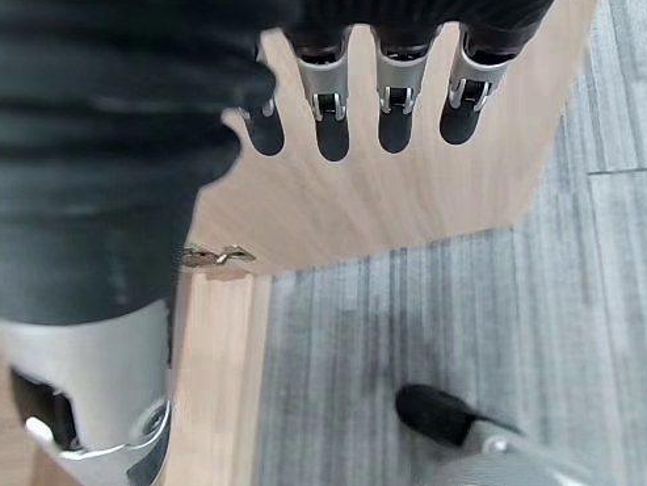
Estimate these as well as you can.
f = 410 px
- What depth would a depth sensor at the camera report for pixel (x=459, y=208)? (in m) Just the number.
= 0.560
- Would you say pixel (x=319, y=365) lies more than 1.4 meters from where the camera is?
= no
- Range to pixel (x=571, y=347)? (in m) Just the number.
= 0.590
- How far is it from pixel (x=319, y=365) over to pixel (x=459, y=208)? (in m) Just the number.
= 0.328
